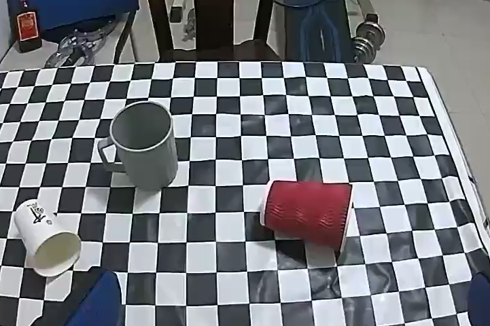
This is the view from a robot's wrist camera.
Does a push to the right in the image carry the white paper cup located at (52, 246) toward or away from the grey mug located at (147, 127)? toward
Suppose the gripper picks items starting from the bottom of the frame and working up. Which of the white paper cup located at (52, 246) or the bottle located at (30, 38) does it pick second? the bottle
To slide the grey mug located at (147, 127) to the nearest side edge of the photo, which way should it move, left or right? left
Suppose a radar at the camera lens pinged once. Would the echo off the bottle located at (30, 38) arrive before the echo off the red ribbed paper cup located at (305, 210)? no
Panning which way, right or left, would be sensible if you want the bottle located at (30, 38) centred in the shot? left
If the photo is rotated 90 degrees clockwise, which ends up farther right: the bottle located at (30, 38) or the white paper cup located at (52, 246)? the bottle
